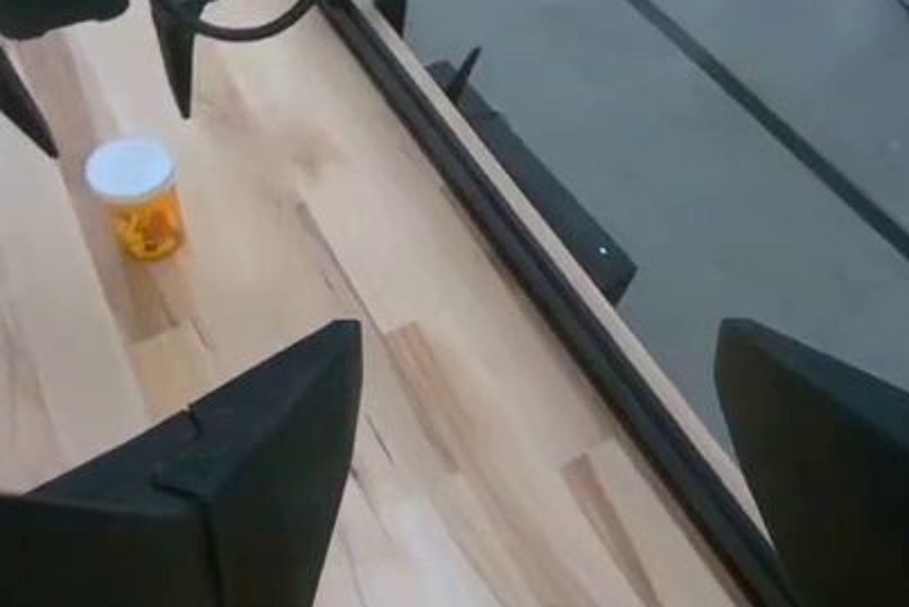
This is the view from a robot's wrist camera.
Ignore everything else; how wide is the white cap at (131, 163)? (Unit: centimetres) 4.5 cm
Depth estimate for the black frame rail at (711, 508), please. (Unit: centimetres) 38.5 cm
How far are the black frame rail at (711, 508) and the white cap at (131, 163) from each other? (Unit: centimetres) 36.4 cm
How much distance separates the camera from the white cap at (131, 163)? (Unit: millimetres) 400 mm
